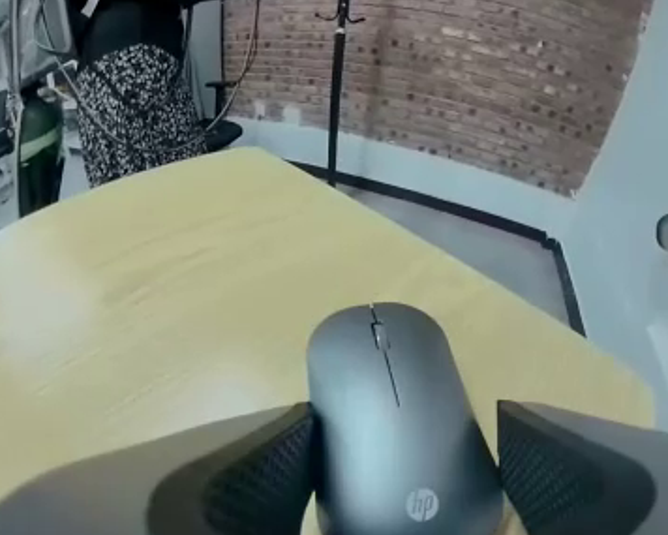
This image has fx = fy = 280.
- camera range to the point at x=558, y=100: 43.2 inches
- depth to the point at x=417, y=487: 2.5 inches
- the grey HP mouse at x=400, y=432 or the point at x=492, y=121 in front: the grey HP mouse at x=400, y=432
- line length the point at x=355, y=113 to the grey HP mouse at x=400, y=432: 77.3 inches
